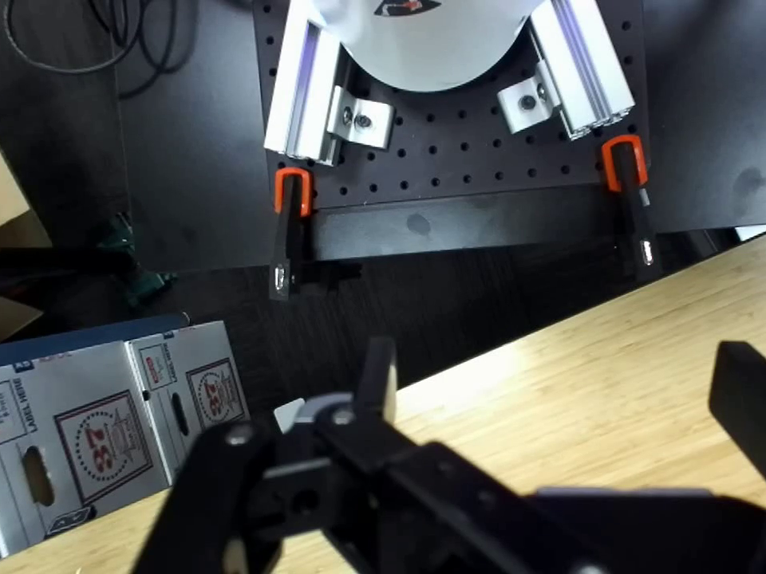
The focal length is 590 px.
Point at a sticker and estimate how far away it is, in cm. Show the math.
Location: (98, 427)
Edges: (91, 402), (118, 486)
Size in the image = √((118 - 91)² + (486 - 402)²) = 88 px
Real size ≈ 14.4 cm
Depth = focal length · real size / size in the image = 590 · 14.4 / 88 = 96.5 cm
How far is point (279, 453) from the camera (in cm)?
11.2
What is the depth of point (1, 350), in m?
0.89
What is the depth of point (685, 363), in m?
0.52
